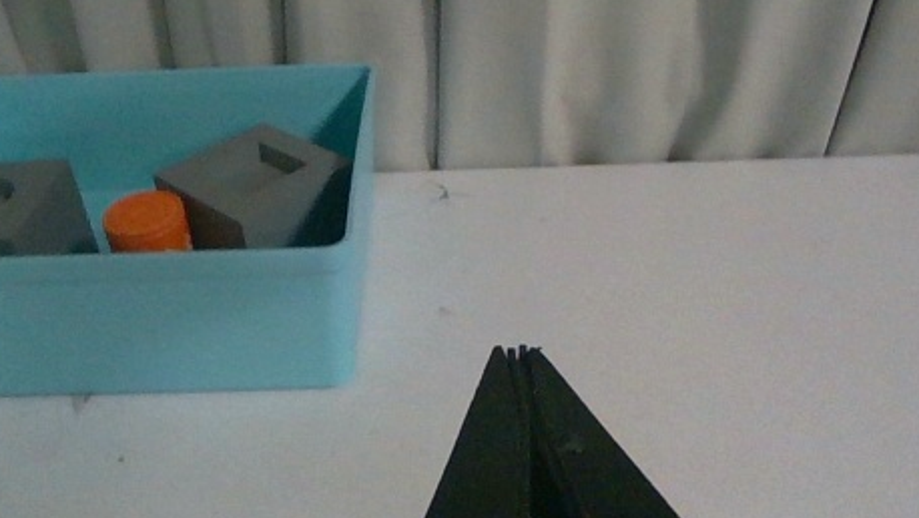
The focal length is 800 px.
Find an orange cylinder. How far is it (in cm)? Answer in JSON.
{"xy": [145, 221], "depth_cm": 45.1}
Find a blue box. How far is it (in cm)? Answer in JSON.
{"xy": [145, 346], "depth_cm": 42.7}
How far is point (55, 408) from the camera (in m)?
0.44
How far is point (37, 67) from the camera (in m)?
0.62
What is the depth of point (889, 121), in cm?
63.3
